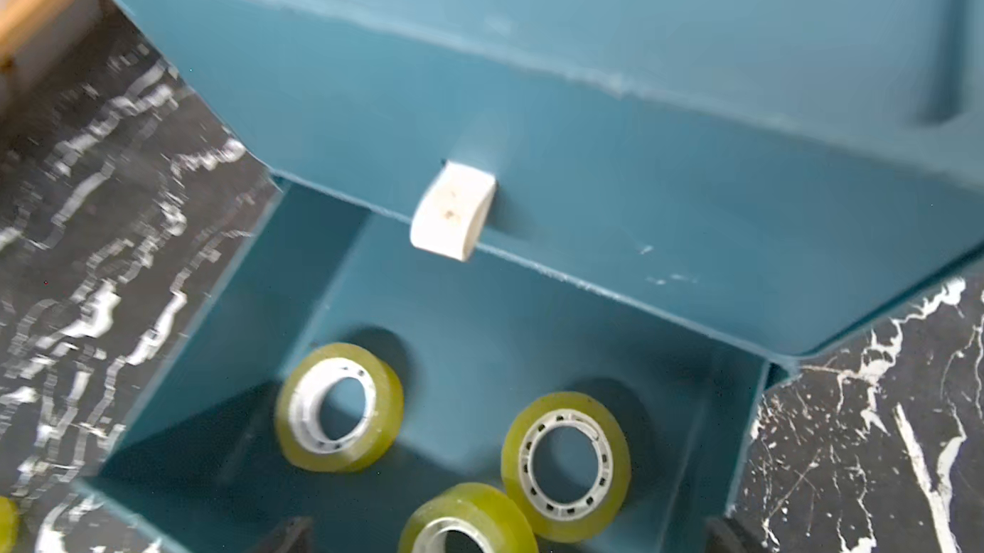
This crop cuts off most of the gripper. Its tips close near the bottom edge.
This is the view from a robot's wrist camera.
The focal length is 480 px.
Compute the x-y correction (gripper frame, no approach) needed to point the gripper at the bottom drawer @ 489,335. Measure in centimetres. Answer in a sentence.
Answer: To center the bottom drawer @ 489,335 on the tool axis, the gripper moves 1.1 cm left and 3.2 cm down.
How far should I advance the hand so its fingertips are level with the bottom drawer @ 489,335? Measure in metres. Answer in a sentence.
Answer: The approach-axis offset between the TCP and the bottom drawer @ 489,335 is 0.119 m.
